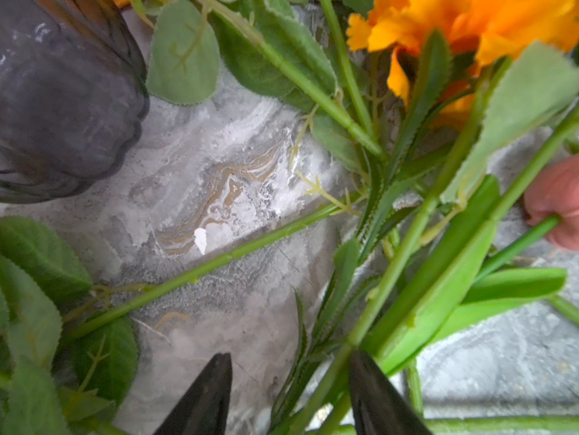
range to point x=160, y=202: 0.126 metres
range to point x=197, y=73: 0.109 metres
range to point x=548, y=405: 0.115 metres
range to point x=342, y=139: 0.110 metres
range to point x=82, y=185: 0.113 metres
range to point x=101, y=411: 0.108 metres
